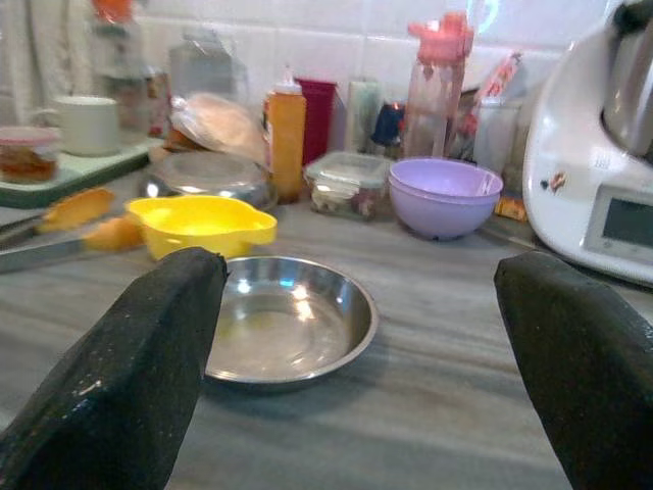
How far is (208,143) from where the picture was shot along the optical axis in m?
0.561

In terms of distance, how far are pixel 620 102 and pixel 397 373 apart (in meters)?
0.428

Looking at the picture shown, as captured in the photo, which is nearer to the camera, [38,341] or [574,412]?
[574,412]

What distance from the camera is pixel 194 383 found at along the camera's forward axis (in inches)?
3.14

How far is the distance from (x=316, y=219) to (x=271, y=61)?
1.406ft

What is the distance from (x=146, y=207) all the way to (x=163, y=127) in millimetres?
504

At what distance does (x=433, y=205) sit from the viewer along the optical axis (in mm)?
464

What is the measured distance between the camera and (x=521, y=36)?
0.654m

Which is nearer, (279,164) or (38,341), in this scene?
(38,341)

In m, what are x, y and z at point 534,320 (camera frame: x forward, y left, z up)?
(0.084, -0.042, -0.016)

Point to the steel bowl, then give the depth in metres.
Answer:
[287,324], 0.315 metres

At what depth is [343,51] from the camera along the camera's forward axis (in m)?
0.752

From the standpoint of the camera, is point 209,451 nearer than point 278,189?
Yes

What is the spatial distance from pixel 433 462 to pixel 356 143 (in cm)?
60.3

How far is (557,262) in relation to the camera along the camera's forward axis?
0.286ft

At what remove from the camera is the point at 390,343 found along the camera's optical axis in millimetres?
310

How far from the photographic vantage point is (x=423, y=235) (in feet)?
1.674

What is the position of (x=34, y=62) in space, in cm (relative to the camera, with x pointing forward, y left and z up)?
(94.0, 66.2, 39.8)
